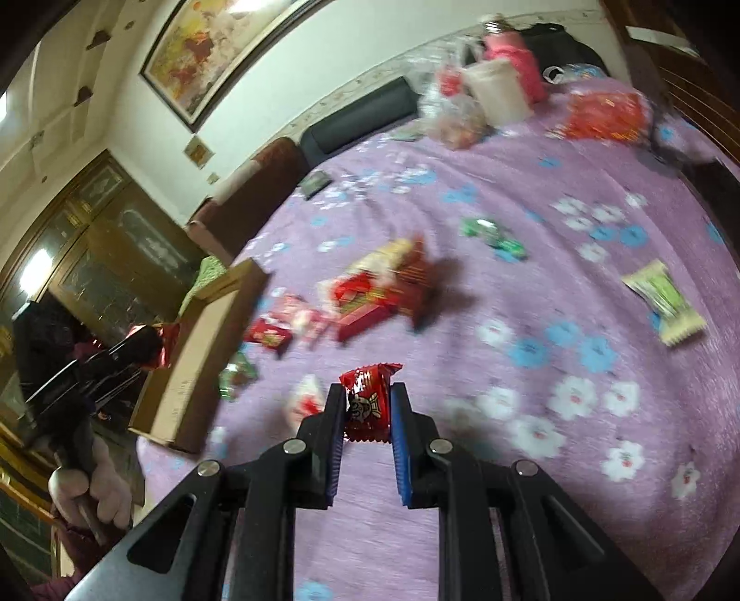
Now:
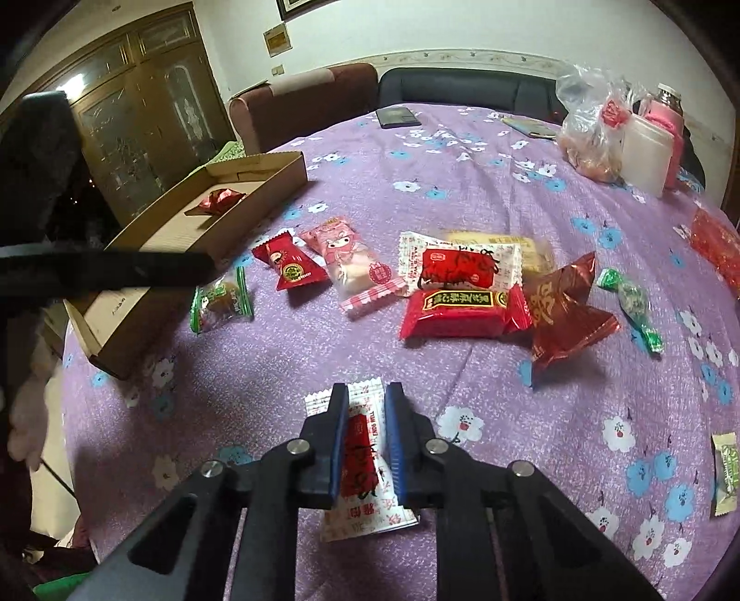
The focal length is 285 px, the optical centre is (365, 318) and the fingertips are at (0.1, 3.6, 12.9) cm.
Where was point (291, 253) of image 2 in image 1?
[268, 330]
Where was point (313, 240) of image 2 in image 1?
[278, 315]
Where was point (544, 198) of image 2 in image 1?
[417, 195]
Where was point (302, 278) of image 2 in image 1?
[278, 341]
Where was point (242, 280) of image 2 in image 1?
[246, 359]
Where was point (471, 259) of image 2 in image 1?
[355, 280]
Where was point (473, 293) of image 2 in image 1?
[362, 299]
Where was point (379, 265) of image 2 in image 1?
[312, 311]
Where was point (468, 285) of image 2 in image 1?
[360, 295]
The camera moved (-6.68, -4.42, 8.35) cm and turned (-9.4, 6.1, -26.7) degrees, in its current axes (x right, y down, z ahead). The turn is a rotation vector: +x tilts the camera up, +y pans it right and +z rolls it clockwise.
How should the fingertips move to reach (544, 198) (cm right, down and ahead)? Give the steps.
Same point in image 1: (417, 195)
Lens distortion: too large to triangulate
Depth: about 21.3 cm
Right of the camera: about 16.9 cm
Down from the camera: about -11.4 cm
Offset = (right, down, depth) - fingertips = (16.9, -11.4, 21.3) - (0.1, 3.6, 12.9) = (16.8, -15.0, 8.4) cm
Is that point where the fingertips would close? no
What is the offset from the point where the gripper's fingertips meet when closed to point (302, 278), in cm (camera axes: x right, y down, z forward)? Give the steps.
Same point in image 1: (278, 341)
Lens distortion: too large to triangulate
Depth: about 18.1 cm
Right of the camera = (x - centre x) * depth / focal length = (302 - 365) * 18.1 / 285 = -4.0 cm
Down from the camera = (y - centre y) * depth / focal length = (278 - 318) * 18.1 / 285 = -2.5 cm
Offset = (right, down, depth) - fingertips = (-4.0, -2.5, 18.1) - (0.1, 3.6, 12.9) = (-4.1, -6.1, 5.2) cm
Is that point where the fingertips would close? no
